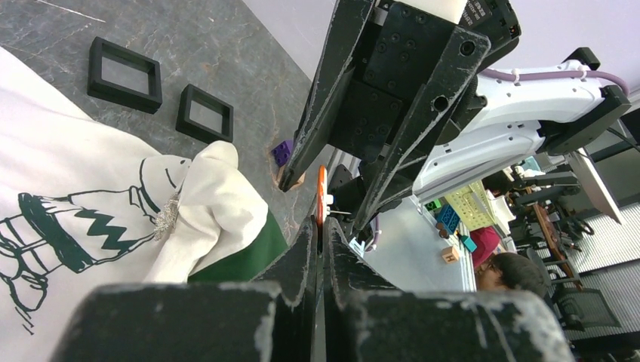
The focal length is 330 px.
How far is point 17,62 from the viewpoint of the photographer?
0.282 meters

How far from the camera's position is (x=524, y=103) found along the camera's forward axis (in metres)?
0.363

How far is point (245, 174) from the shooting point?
0.459m

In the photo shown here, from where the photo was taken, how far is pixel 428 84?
17.6 cm

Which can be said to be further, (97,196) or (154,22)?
(154,22)

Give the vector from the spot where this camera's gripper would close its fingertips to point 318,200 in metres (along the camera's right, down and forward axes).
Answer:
(-0.001, -0.011, -0.010)

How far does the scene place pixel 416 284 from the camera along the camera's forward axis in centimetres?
67.8

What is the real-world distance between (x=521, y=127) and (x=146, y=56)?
501 mm

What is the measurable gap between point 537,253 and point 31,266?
12.381ft

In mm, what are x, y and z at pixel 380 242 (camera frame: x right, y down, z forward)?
(110, 120, 648)

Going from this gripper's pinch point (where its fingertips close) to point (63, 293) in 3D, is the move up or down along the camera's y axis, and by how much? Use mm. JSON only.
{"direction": "down", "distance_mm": 62}

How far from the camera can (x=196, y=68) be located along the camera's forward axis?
0.479m

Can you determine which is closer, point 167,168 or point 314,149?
point 314,149

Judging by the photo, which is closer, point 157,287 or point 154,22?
point 157,287

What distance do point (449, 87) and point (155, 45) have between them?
42.0 centimetres

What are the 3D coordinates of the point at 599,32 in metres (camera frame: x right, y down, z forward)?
(0.527, -0.288, 0.620)

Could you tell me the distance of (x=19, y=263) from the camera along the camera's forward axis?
9.03 inches

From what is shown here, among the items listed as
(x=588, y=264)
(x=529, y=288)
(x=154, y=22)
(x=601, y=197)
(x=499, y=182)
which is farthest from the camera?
(x=588, y=264)

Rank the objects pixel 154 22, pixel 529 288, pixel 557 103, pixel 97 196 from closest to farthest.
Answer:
1. pixel 97 196
2. pixel 557 103
3. pixel 154 22
4. pixel 529 288

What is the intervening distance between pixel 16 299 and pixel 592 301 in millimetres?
3824

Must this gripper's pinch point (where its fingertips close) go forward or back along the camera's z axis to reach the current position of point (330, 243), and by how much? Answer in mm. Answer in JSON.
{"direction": "back", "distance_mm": 43}

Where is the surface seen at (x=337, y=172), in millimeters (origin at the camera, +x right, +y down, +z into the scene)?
(24, -19, 638)

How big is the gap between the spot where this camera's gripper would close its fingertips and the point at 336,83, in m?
0.078

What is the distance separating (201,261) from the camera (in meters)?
0.273

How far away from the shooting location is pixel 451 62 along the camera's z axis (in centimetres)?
17.2

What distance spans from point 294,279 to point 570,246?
4528mm
